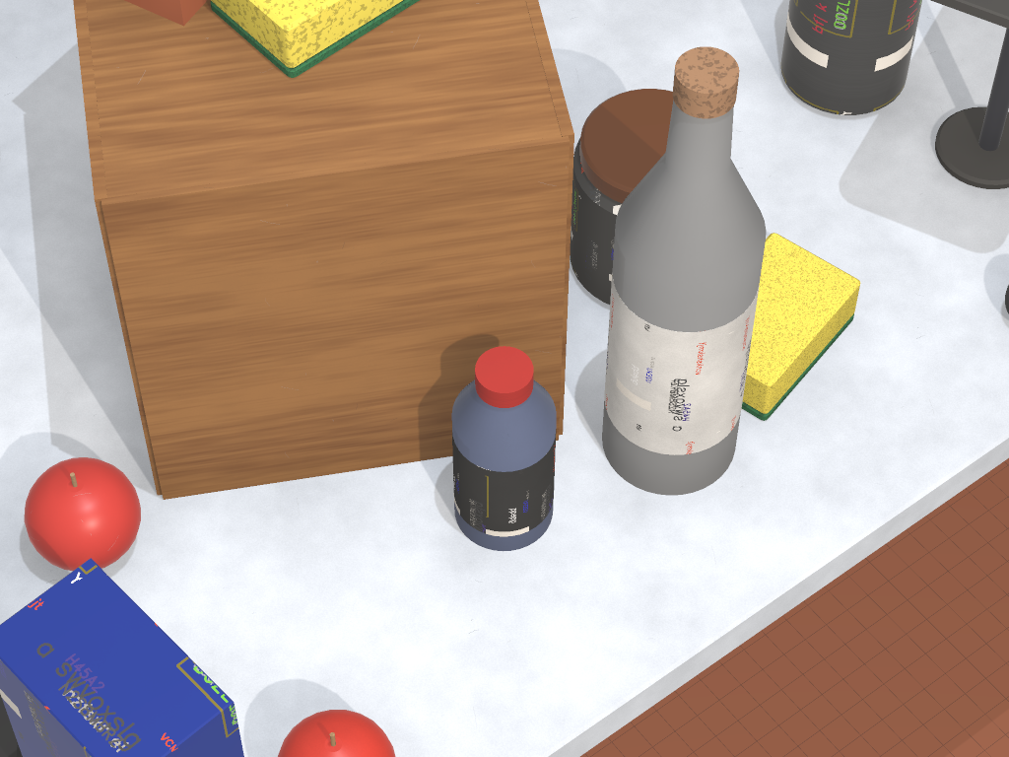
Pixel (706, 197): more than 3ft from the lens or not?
yes
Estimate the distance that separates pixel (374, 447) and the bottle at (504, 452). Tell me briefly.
Somewhere around 0.4ft.
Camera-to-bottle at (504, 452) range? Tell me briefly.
Roughly 4.0ft from the viewpoint.
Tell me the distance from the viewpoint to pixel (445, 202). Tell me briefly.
Close to 3.8ft.
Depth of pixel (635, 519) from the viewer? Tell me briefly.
I'd say 4.3ft.
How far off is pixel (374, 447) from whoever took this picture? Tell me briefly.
That's 4.3ft.
